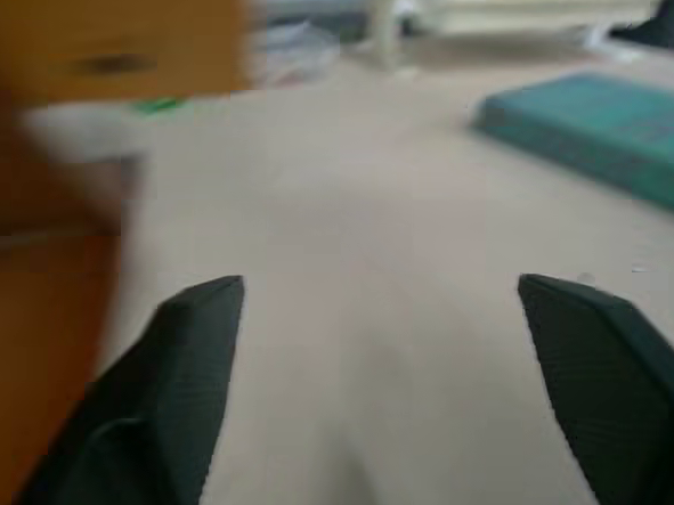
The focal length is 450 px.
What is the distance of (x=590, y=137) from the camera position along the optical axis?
1.067ft

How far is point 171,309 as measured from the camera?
75 millimetres

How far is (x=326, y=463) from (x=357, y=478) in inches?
0.45

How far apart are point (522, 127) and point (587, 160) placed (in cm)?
6.1

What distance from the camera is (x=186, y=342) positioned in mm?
67

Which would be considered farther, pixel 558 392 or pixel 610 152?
pixel 610 152

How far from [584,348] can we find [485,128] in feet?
1.191

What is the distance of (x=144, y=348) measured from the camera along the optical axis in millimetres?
66

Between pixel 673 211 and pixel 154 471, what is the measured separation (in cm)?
34.7

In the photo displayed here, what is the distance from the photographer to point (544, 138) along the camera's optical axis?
357 mm

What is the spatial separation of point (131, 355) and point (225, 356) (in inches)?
0.95

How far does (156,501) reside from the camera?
64 millimetres

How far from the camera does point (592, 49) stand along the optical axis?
0.665 meters

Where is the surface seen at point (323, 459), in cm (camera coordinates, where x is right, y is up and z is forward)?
(-0.5, -7.2, 15.3)

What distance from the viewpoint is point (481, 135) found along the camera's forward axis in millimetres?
396

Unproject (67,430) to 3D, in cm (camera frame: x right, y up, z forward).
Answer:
(-3.4, -2.2, 5.6)

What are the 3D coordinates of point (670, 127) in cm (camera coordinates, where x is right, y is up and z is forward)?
(25.7, 9.7, 34.1)

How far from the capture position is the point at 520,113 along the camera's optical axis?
368 mm
